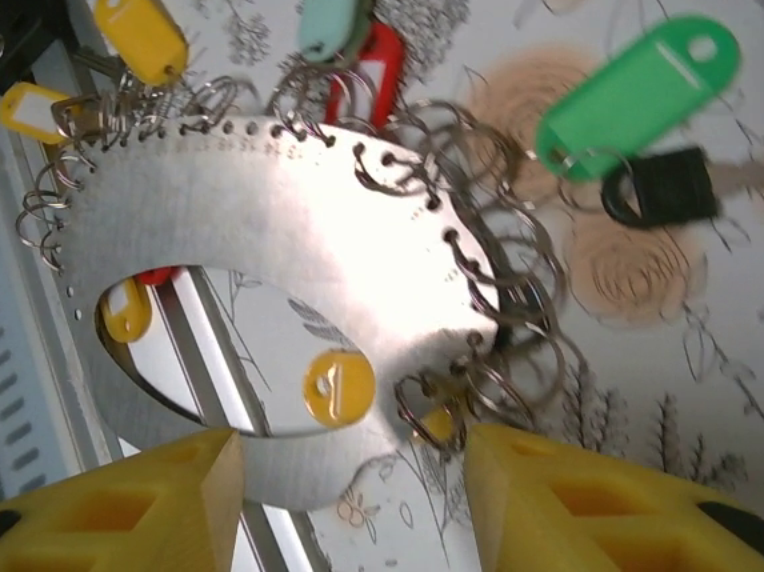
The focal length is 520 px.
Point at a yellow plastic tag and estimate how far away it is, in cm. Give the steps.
Pixel: (26, 115)
Opposite edges: (27, 135), (42, 88)
Size in the image = √((42 − 27)² + (135 − 88)²) = 49 px
True size ≈ 2.1 cm
Depth = focal length × true size / size in the image = 520 × 2.1 / 49 = 22.3 cm
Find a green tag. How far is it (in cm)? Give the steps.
Pixel: (680, 66)
Opposite edges: (609, 61), (663, 133)
Size in the image = √((663 − 609)² + (133 − 61)²) = 90 px
True size ≈ 2.2 cm
Depth = focal length × true size / size in the image = 520 × 2.2 / 90 = 12.7 cm
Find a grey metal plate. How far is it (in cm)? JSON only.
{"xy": [274, 208], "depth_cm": 16.2}
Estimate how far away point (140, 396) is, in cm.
18.5
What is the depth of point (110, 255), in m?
0.194
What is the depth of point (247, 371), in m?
0.168
